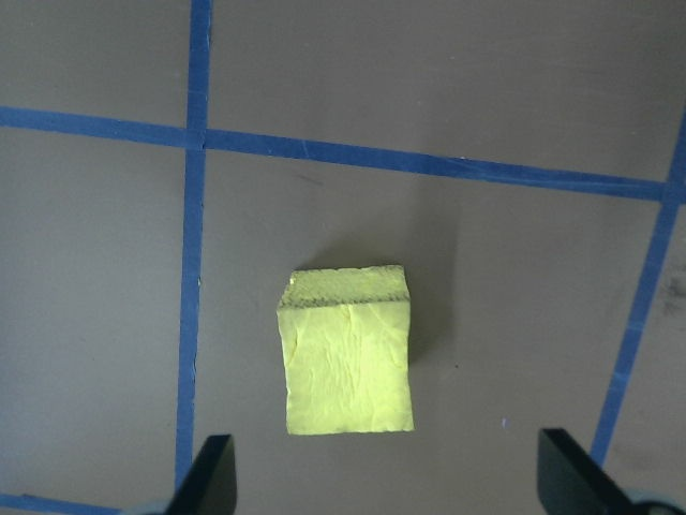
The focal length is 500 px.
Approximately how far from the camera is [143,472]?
30.4 cm

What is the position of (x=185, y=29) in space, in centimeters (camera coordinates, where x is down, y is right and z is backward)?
(-10.9, -7.7, -23.7)

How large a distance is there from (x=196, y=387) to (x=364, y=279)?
0.124m

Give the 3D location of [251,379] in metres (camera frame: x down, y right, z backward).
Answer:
(0.070, -0.055, -0.285)

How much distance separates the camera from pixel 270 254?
0.869 ft

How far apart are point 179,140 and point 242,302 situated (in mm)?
91

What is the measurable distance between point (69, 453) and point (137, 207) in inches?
6.42

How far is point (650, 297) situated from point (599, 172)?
0.075 m

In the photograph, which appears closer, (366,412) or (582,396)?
(366,412)

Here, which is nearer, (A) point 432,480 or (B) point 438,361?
(B) point 438,361

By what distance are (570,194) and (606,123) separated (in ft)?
0.122

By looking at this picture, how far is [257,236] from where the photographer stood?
26.2 centimetres

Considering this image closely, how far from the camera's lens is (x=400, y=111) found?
9.60 inches

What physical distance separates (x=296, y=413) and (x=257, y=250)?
89 mm

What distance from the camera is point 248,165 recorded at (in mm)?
253

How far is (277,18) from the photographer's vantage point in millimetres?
235

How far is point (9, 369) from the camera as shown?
0.288 m

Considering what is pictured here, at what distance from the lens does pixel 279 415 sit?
29.0 centimetres

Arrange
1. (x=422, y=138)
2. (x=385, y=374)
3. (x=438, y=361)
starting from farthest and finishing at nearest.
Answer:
(x=438, y=361)
(x=422, y=138)
(x=385, y=374)

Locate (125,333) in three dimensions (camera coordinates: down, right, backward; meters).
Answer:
(0.043, -0.125, -0.280)

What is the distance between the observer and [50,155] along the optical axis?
0.835 feet

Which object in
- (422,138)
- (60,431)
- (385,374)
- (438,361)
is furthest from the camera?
(60,431)
